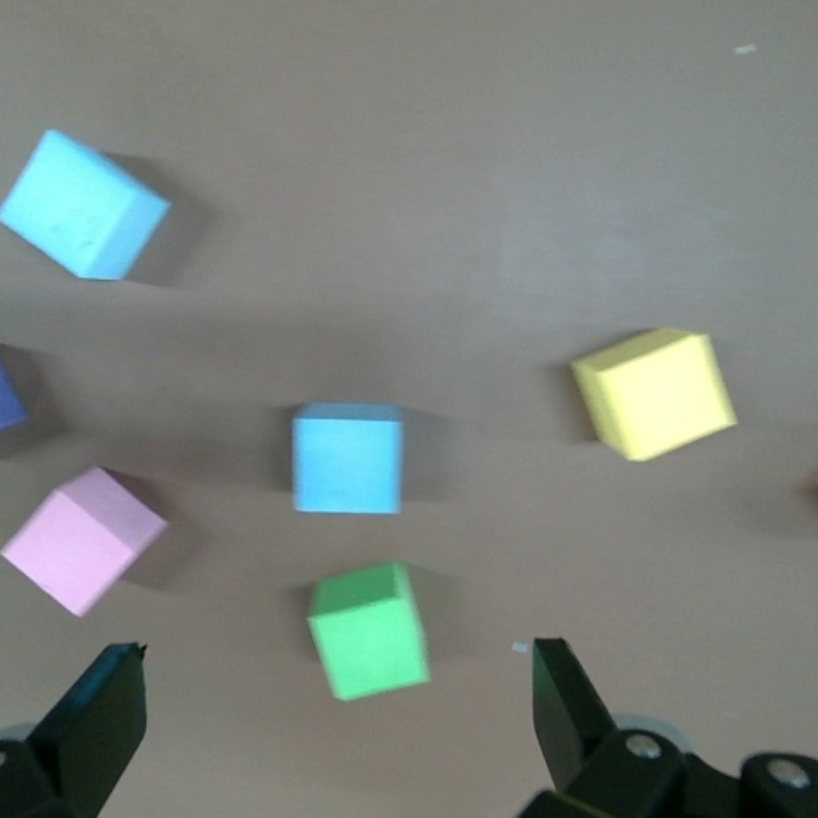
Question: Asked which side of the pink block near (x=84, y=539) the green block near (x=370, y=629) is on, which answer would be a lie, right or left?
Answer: left

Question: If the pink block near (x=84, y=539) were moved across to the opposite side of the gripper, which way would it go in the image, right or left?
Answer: right

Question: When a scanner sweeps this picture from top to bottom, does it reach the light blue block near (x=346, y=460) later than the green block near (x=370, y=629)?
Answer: no

